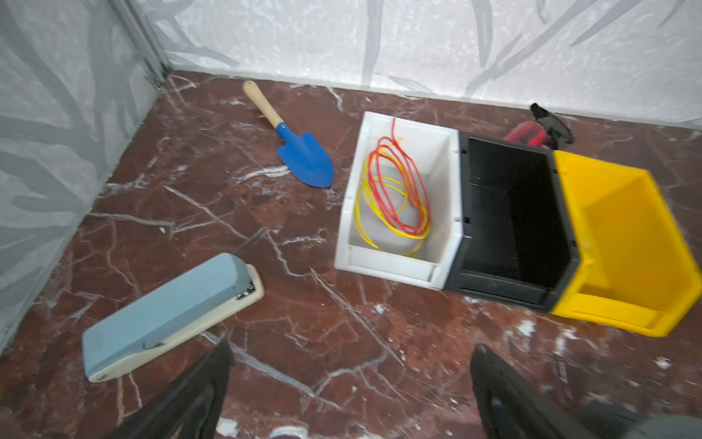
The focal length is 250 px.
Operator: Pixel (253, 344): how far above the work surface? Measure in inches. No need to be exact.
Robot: 0
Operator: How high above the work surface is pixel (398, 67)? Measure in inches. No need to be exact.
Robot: 1
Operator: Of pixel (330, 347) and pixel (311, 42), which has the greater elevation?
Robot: pixel (311, 42)
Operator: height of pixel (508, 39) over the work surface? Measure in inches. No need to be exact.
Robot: 3
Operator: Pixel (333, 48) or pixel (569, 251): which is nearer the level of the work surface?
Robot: pixel (333, 48)
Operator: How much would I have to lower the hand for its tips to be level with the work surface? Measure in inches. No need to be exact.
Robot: 7
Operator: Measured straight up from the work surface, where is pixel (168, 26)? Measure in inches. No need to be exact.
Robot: 2
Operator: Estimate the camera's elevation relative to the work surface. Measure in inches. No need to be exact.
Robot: 12
